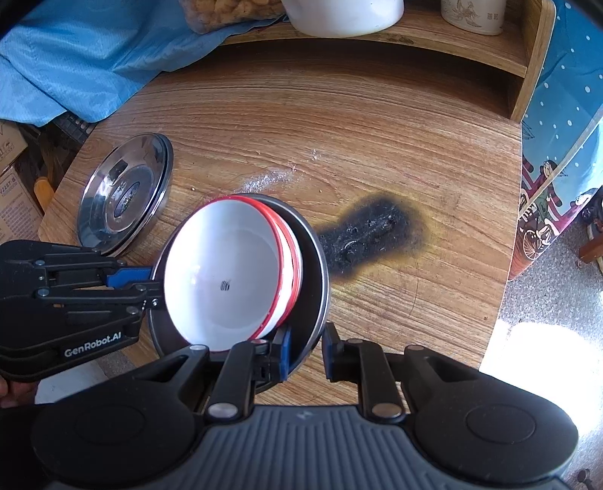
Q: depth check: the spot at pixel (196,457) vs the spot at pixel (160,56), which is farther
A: The spot at pixel (160,56)
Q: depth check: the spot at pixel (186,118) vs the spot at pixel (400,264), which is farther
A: The spot at pixel (186,118)
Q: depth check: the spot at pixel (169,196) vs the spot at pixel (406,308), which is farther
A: The spot at pixel (169,196)
